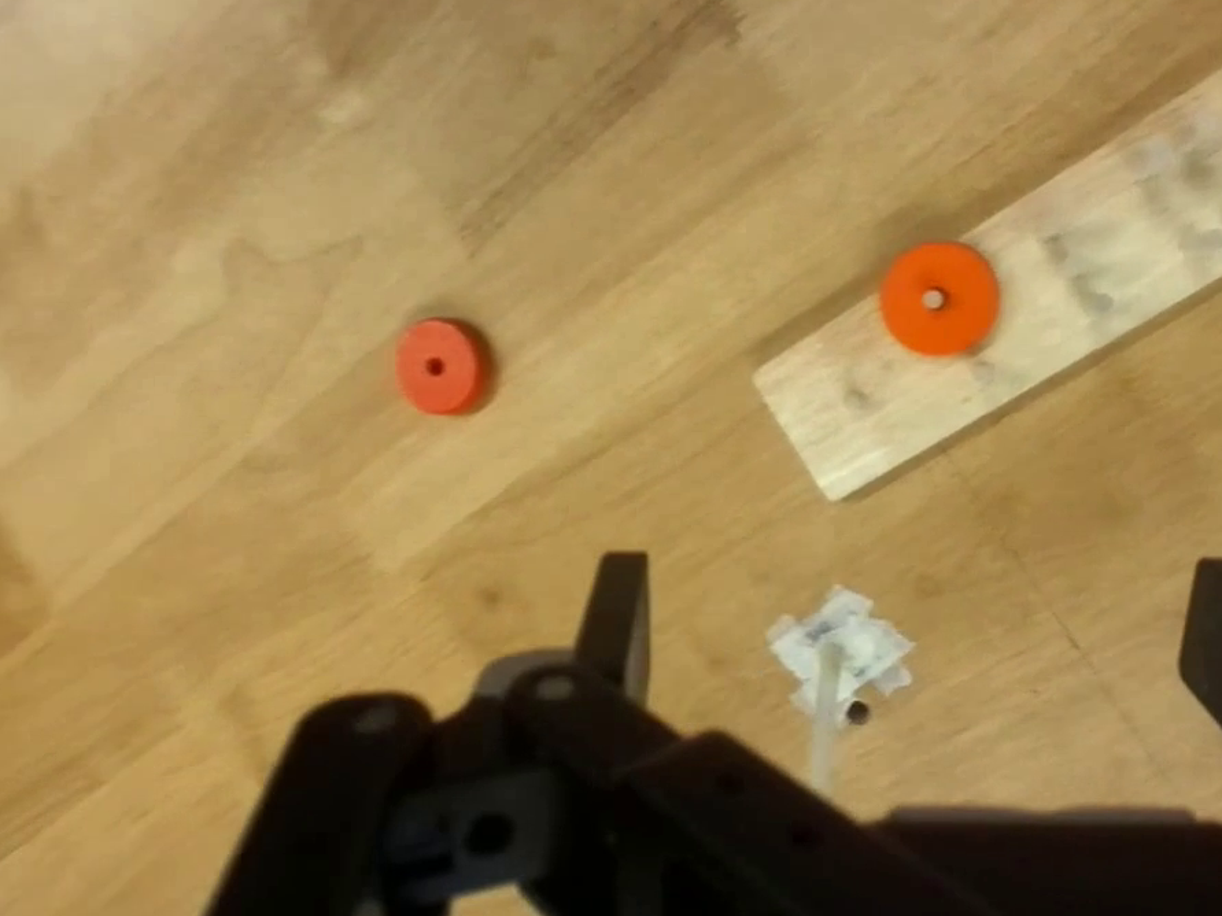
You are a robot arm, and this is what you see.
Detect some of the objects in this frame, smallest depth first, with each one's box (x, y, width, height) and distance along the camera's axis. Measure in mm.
orange disc: [880, 243, 118, 114]; 320 mm
white tape: [767, 587, 146, 136]; 369 mm
white stick: [809, 640, 34, 157]; 372 mm
orange disc: [395, 320, 93, 94]; 391 mm

